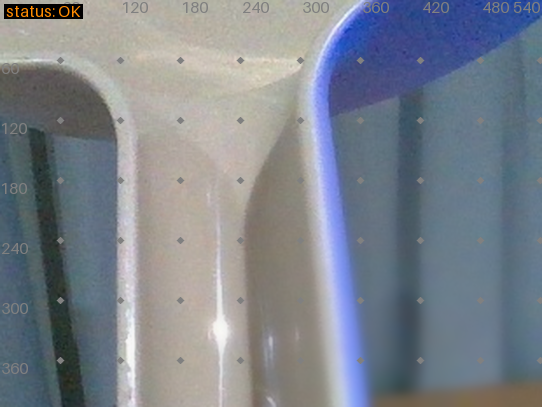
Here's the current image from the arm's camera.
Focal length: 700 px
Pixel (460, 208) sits 727 millimetres from the camera.
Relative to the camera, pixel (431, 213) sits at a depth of 725 millimetres.
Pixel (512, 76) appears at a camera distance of 718 millimetres.
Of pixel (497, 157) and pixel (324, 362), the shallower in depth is pixel (324, 362).
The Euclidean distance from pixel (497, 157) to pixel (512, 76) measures 77 millimetres.
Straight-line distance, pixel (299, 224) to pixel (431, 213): 657 millimetres.
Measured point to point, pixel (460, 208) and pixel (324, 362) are 675 millimetres apart.
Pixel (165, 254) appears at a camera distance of 92 millimetres.
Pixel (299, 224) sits 86 millimetres from the camera.
